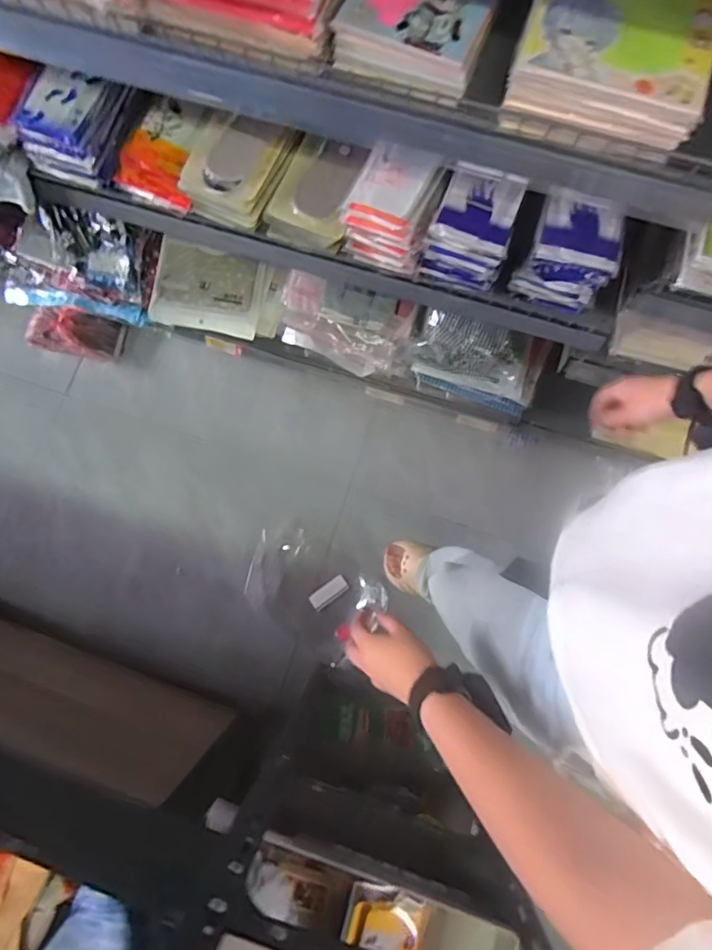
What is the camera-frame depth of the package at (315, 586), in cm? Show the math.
Opposite edges: (255, 546), (376, 627)
Actual span parallel to the image plane ≈ 35.5 cm
Span in the image = √((376 - 255)² + (627 - 546)²) = 146 px
Focal length ≈ 540 px
Distance = focal length × actual span / span in the image = 540 × 35.5 / 146 = 131.3 cm
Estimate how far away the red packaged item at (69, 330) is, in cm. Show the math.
Opposite edges: (28, 323), (125, 341)
Actual span parallel to the image plane ≈ 25.9 cm
Span in the image = √((125 - 28)² + (341 - 323)²) = 99 px
Distance = focal length × actual span / span in the image = 540 × 25.9 / 99 = 141.3 cm
